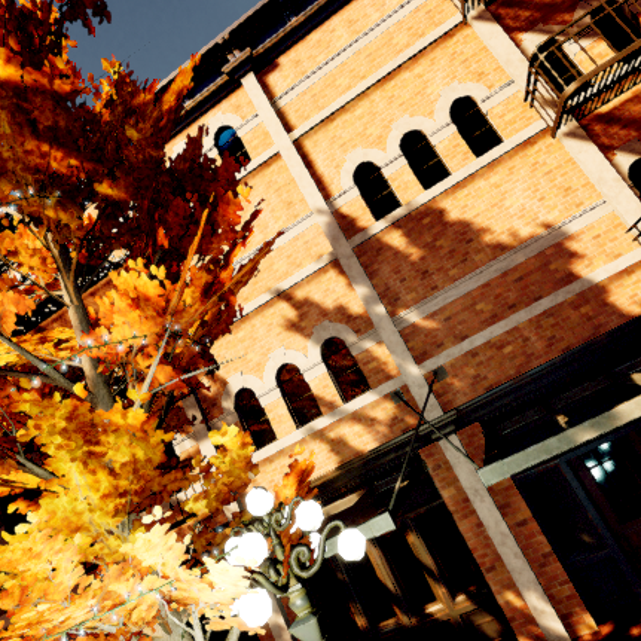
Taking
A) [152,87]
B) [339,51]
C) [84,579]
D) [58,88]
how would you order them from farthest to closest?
[339,51]
[152,87]
[58,88]
[84,579]

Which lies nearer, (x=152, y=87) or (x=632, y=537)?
(x=152, y=87)

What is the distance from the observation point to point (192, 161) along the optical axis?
20.6 ft

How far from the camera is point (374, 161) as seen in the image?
27.8 ft

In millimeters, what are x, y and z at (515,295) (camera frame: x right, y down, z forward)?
(3058, -421, 7548)

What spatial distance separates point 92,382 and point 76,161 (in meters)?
2.38

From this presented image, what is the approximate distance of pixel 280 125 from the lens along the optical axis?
29.6 ft

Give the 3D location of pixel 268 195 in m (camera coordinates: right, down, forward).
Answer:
(-1.03, -2.46, 9.15)

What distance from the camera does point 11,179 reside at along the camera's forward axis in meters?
4.70

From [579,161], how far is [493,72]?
2156mm

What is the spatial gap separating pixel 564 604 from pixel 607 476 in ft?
7.16

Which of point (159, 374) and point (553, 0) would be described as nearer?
point (159, 374)

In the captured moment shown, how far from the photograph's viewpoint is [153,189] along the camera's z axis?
5044 millimetres

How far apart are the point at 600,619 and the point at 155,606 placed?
6451 mm

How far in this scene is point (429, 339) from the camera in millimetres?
7929

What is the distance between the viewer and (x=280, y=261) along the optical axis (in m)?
8.95

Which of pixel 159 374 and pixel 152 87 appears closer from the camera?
pixel 159 374

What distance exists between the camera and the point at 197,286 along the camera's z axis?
4902 millimetres

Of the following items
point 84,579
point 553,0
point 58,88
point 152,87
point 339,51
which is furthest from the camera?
point 339,51

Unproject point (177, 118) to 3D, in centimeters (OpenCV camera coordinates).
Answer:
(-203, -289, 658)

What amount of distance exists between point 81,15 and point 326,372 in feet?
20.0

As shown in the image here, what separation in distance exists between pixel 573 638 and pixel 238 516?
5505 millimetres

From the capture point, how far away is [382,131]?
27.9ft
